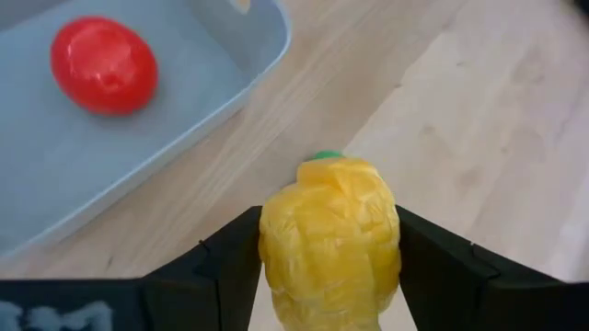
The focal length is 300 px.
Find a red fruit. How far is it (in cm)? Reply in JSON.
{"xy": [103, 59], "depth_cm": 17.3}
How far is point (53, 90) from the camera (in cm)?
20.0
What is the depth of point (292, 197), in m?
0.095
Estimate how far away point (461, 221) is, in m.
0.295
